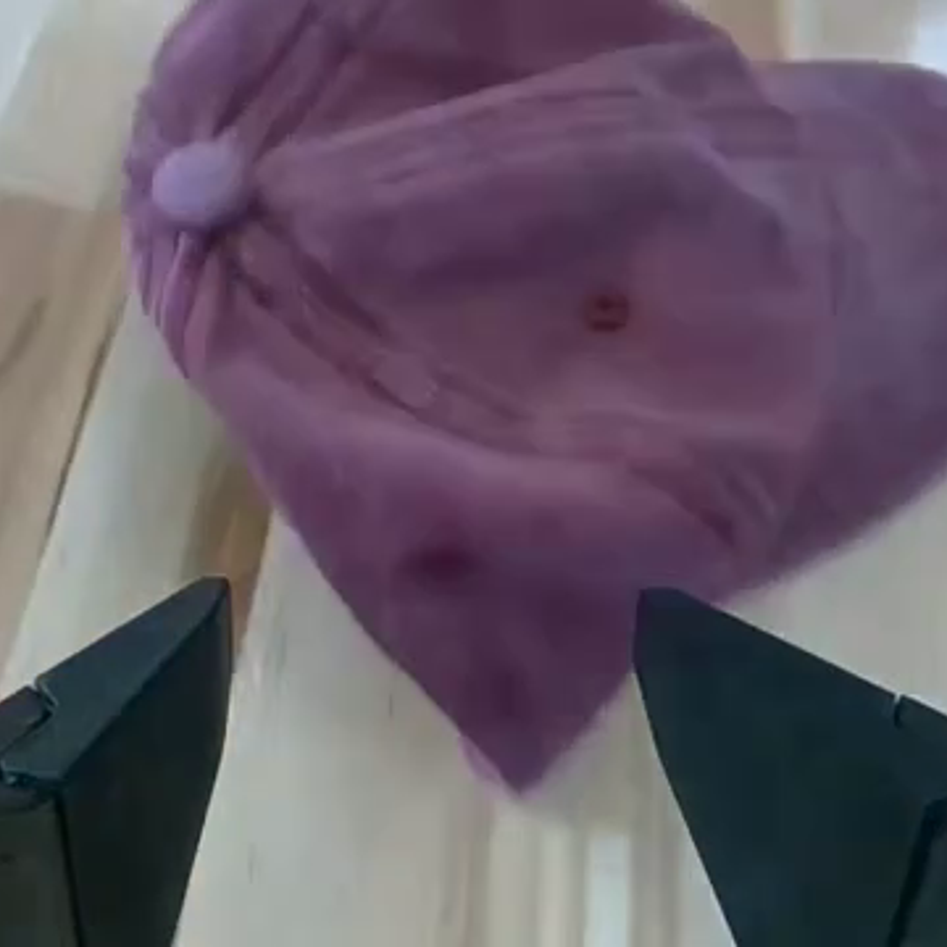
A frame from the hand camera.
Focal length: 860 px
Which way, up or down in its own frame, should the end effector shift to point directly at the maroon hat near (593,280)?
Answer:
up
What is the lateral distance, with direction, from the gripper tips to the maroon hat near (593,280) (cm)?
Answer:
2.6 cm to the right
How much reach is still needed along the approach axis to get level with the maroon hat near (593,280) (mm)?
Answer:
53 mm
